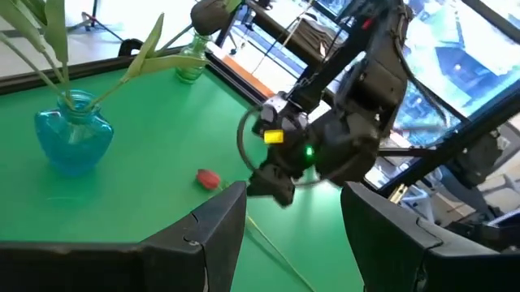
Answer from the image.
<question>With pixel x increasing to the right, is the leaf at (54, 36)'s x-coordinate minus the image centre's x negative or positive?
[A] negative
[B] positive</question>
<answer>A</answer>
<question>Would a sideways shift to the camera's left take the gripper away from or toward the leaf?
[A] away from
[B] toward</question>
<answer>B</answer>
